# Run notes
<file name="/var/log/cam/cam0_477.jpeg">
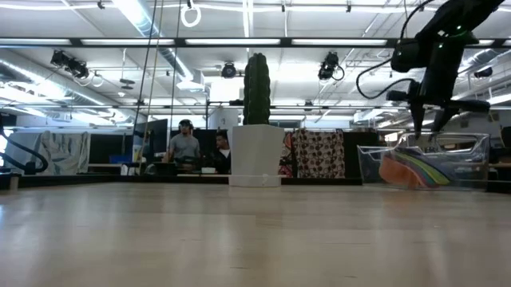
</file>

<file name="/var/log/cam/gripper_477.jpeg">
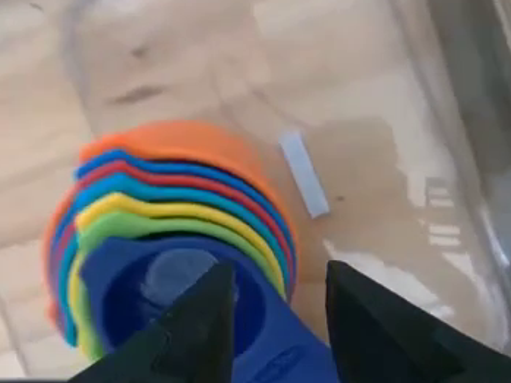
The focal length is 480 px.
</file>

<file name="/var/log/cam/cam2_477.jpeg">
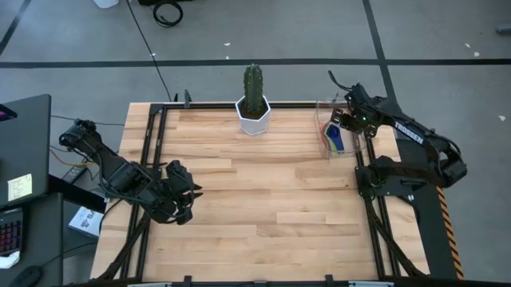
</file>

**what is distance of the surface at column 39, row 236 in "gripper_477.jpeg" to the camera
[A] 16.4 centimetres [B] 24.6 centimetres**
B

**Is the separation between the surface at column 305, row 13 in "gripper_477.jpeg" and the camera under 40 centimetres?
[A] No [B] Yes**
B

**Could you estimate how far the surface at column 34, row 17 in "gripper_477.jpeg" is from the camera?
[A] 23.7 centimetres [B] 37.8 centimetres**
A

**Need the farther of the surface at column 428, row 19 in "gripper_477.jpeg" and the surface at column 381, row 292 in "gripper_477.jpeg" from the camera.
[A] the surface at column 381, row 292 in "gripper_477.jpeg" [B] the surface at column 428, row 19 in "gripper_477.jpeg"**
B

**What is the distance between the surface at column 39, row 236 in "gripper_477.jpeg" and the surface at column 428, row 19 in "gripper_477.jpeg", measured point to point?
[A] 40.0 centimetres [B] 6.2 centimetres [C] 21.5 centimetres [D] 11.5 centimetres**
C

